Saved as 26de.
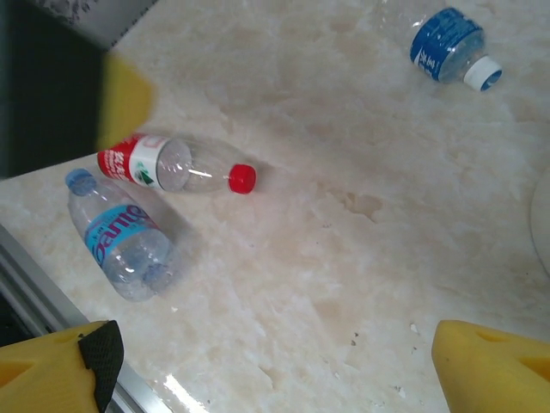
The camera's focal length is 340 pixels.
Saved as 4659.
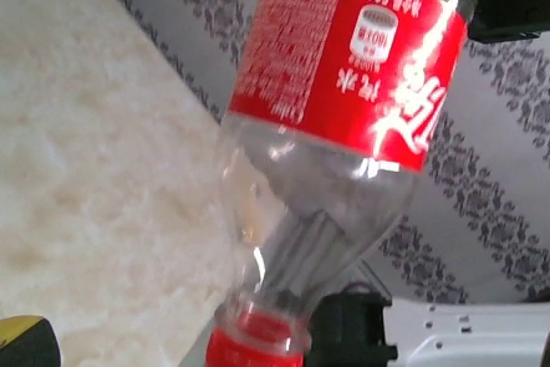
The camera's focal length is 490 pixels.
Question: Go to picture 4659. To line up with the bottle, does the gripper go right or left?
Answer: Right.

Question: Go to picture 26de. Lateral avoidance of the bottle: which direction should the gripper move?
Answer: Right.

